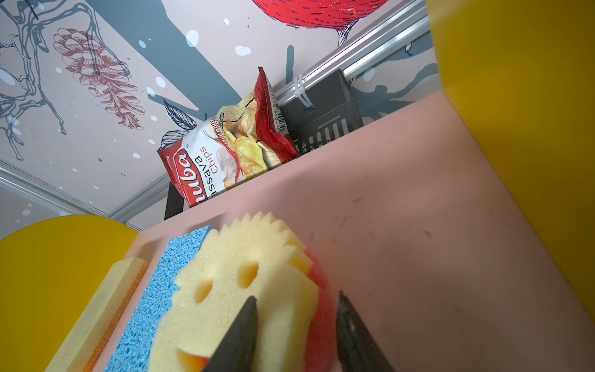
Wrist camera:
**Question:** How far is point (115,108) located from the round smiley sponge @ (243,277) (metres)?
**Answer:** 0.484 m

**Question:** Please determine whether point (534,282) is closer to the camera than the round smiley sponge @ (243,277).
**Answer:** yes

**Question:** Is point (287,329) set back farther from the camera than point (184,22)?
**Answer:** no

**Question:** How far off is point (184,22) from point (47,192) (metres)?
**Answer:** 0.626 m

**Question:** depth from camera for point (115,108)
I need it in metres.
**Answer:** 0.415 m

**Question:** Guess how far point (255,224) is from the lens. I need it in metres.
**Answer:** 0.136 m

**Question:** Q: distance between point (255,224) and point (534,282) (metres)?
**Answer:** 0.128 m

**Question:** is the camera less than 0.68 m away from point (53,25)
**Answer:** yes

